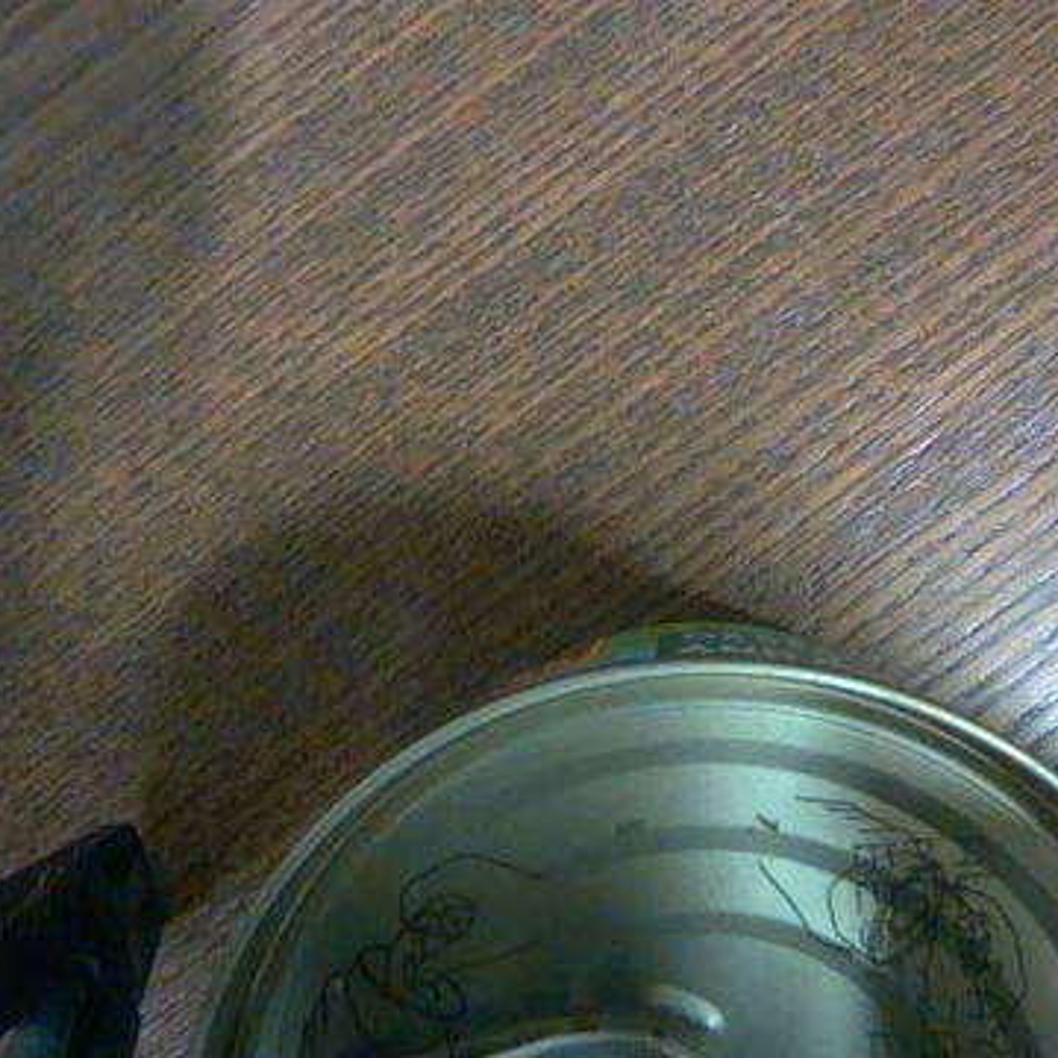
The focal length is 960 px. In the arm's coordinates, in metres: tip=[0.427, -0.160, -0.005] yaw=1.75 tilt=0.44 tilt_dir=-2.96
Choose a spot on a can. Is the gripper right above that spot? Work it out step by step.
Can: pixel (706, 853)
Where the gripper would land: (647, 876)
Error right in the picture ≈ 0.004 m
Error up in the picture ≈ 0.011 m
Picture right, in the arm's axes = (cos(yaw), sin(yaw)) = (cos(1.75), sin(1.75)) = (-0.178, 0.984)
Picture up, in the arm's axes = (-sin(yaw), cos(yaw)) = (-0.984, -0.178)
Move = error right × picture right + error up × picture up = 0.004 × (-0.178, 0.984) + 0.011 × (-0.984, -0.178) = (-0.012, 0.002) m
New position = tip + move = (0.427, -0.160) + (-0.012, 0.002) = (0.415, -0.158) m
Distance to move = √((-0.012)² + 0.002²) = 0.012 m
Lined up (within 0.02 m)? 0.012 < 0.02, so yes
